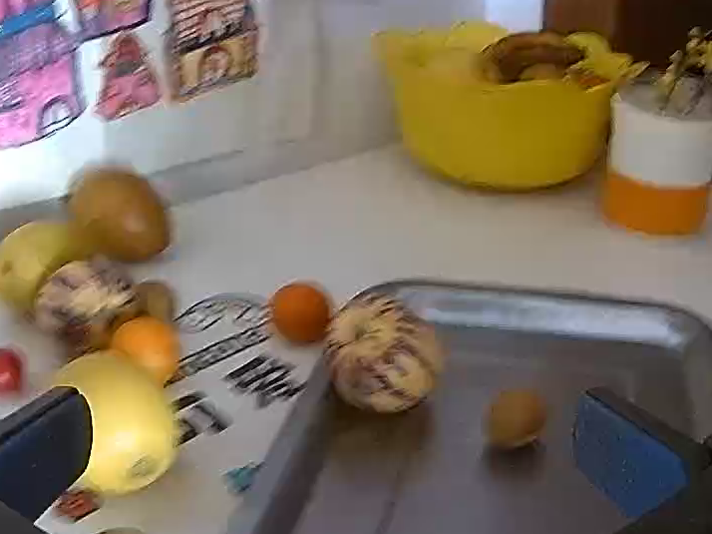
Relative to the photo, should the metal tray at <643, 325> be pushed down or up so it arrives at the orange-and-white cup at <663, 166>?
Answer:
up
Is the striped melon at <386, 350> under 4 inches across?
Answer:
yes
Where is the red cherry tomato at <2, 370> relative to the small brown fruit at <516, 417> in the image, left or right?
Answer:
left
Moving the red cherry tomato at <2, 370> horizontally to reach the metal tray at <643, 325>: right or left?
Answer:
right
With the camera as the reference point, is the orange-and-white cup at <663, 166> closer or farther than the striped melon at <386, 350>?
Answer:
farther
